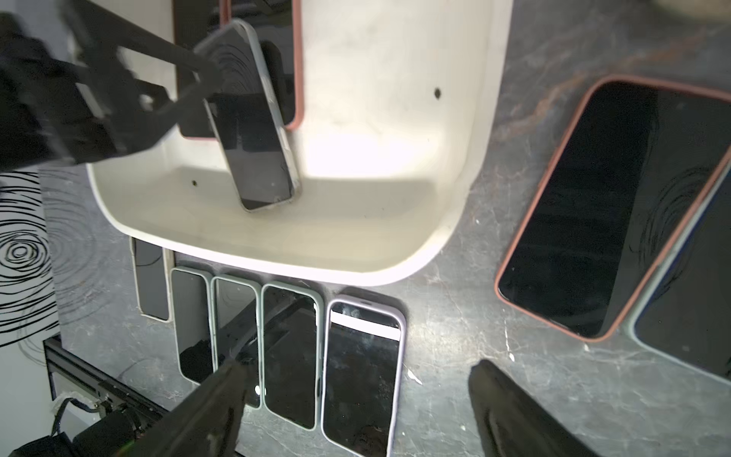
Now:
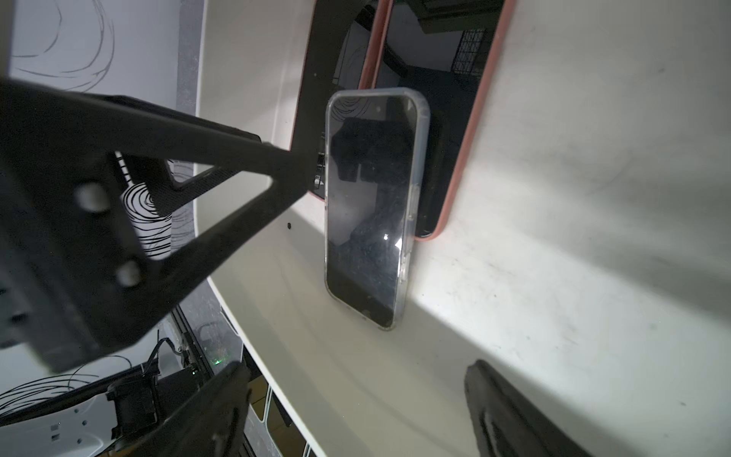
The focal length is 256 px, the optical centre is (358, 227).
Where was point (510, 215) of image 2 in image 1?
[334, 87]
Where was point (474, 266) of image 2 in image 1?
[327, 128]
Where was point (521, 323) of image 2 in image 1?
[359, 147]
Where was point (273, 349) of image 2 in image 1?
[200, 240]
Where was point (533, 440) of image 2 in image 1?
on the gripper
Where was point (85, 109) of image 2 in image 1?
moved
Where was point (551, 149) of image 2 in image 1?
[340, 40]
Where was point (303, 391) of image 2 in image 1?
[231, 247]
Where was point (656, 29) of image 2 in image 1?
out of view
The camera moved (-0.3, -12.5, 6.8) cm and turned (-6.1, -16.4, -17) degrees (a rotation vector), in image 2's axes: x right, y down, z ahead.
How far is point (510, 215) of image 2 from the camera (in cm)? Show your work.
In image 1: (334, 87)
Lens distortion: small, but non-square pixels can throw off triangulation
Estimated depth ≈ 13.8 cm
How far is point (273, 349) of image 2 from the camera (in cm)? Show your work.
In image 1: (200, 240)
Lens distortion: small, but non-square pixels can throw off triangulation
Estimated depth ≈ 18.1 cm
